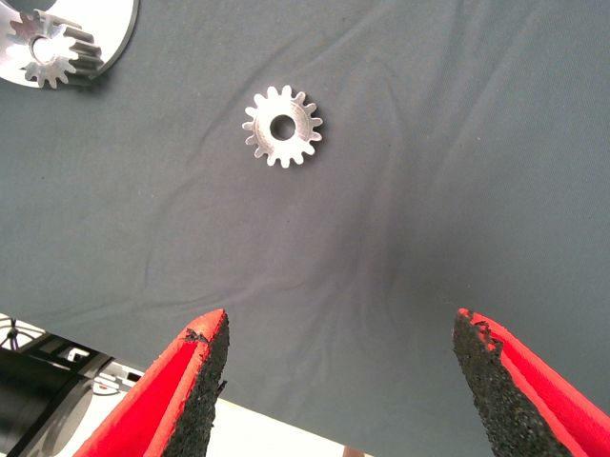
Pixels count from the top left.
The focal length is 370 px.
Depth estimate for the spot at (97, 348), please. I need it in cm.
Looks like 31.4 cm.
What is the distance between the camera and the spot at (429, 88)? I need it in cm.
It's 24.1 cm away.
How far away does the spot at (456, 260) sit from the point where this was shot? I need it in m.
The depth is 0.278 m.
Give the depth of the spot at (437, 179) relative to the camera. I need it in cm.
Looks like 26.0 cm.
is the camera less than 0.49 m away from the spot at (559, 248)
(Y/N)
Y
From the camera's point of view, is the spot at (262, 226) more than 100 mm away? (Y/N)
Y
